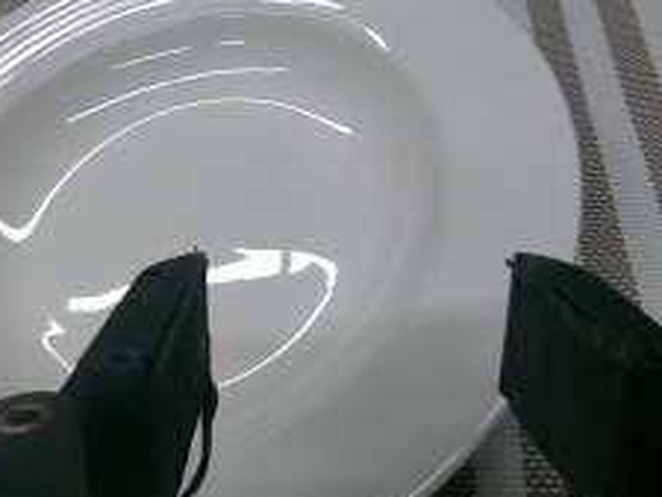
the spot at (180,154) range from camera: 22 cm.
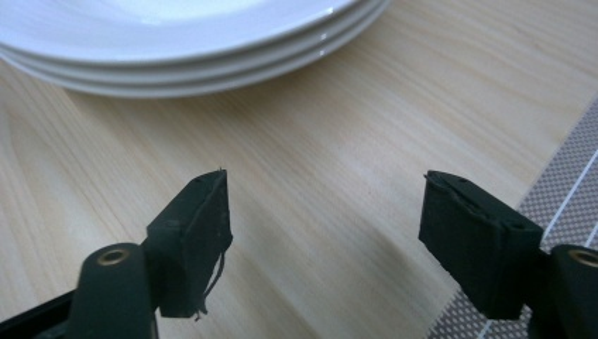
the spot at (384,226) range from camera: 12 cm.
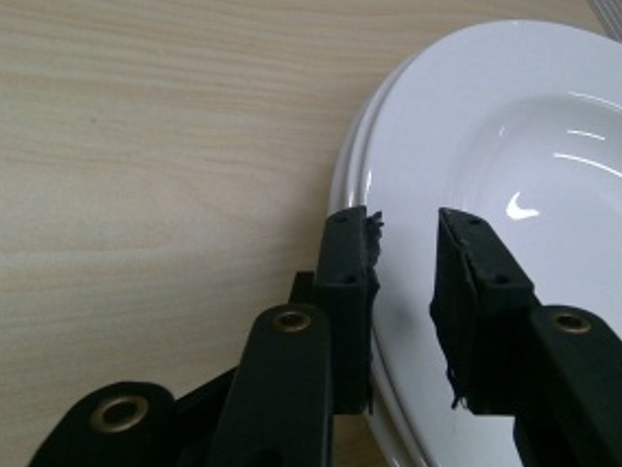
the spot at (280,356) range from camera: 6 cm.
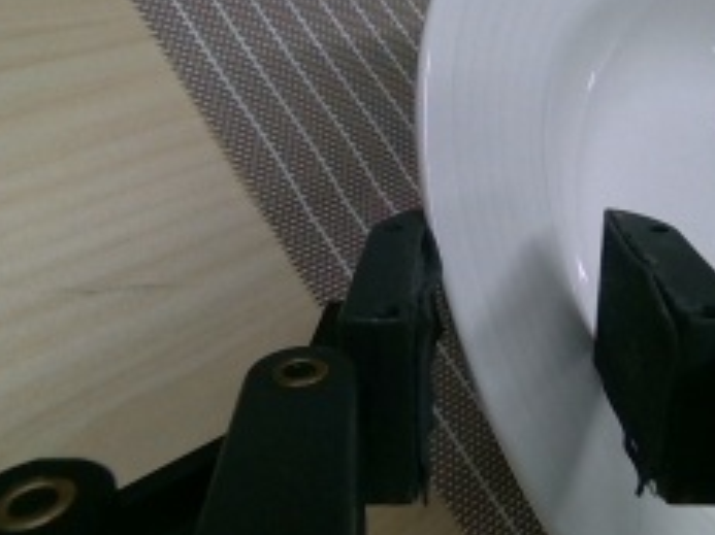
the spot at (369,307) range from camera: 8 cm.
